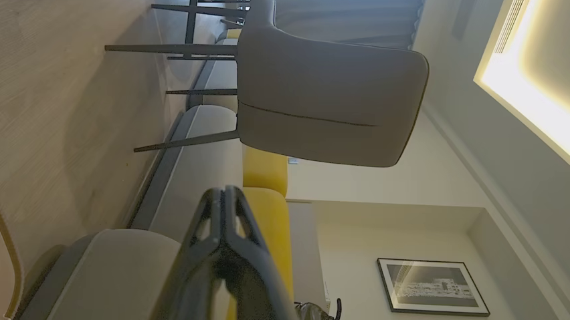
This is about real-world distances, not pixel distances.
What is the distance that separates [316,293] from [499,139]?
6.690 feet

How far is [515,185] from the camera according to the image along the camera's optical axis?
2.775 m

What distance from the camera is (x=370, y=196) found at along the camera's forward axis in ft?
9.421

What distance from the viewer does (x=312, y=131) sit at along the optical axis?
3.508 ft

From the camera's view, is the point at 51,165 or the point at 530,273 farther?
the point at 530,273

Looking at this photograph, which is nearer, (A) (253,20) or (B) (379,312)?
(A) (253,20)

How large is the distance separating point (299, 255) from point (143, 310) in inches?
71.97

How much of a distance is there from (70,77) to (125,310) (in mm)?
580

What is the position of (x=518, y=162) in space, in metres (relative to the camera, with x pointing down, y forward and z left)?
(0.012, 2.748, -1.760)

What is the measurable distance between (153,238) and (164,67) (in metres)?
1.001

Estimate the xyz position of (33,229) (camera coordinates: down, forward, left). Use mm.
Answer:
(153, 627, 542)

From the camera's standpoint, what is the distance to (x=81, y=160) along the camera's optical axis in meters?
0.807

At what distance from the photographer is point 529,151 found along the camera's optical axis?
103.69 inches

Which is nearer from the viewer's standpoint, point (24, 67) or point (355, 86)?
point (24, 67)

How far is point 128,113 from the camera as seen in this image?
1090 millimetres

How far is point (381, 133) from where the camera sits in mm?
1036

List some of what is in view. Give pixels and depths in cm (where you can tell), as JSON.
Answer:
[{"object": "warm light strip", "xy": [541, 105]}, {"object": "grey chair", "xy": [327, 97], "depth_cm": 99.7}]

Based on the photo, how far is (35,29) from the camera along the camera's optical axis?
0.611 meters
